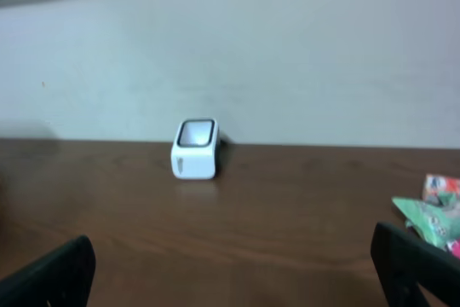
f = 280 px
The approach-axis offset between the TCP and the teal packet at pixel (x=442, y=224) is 20.8 centimetres.
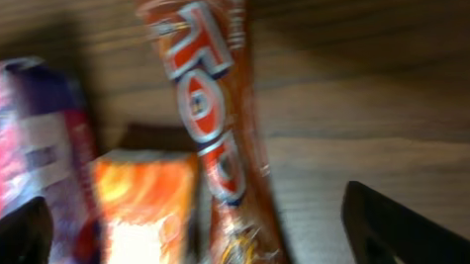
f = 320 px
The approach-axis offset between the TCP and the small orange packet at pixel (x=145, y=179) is 5.2 centimetres.
